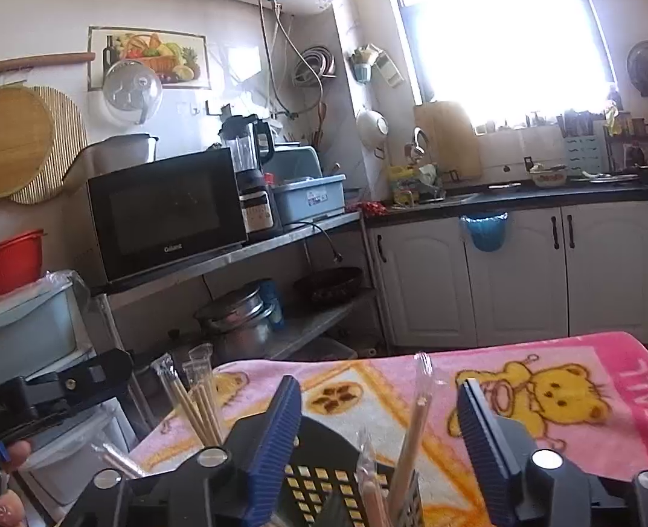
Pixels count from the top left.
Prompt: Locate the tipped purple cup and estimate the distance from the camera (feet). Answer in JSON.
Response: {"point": null, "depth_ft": null}

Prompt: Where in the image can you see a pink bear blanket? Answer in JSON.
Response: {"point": [612, 442]}

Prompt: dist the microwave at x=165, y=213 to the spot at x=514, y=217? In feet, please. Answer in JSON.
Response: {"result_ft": 4}

